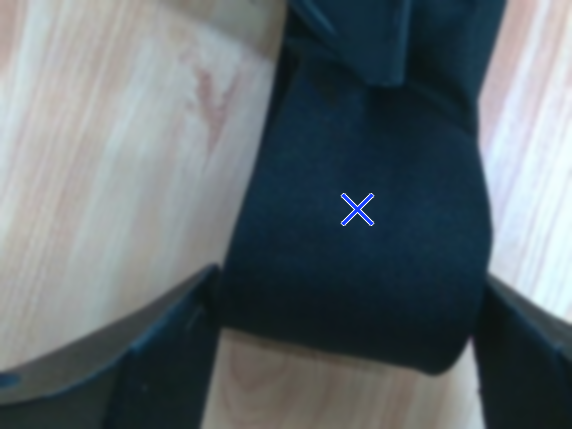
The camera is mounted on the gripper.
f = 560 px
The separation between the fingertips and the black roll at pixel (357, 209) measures 3.1 centimetres.
